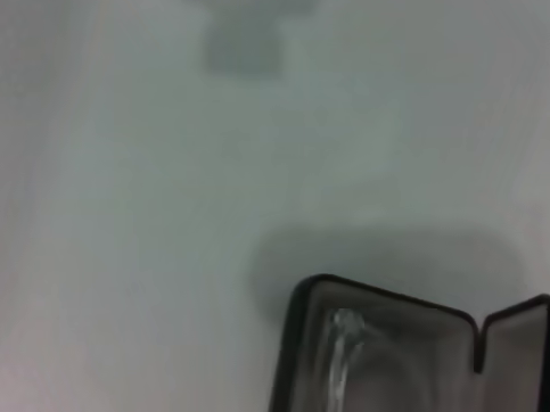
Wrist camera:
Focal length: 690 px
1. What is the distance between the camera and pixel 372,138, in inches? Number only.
9.8
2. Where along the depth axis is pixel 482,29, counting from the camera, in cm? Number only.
26.9
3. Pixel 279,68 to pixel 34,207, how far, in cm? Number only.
9.6
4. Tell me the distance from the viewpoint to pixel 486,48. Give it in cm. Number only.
26.7
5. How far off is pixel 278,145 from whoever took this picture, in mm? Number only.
241
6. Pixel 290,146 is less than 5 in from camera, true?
No
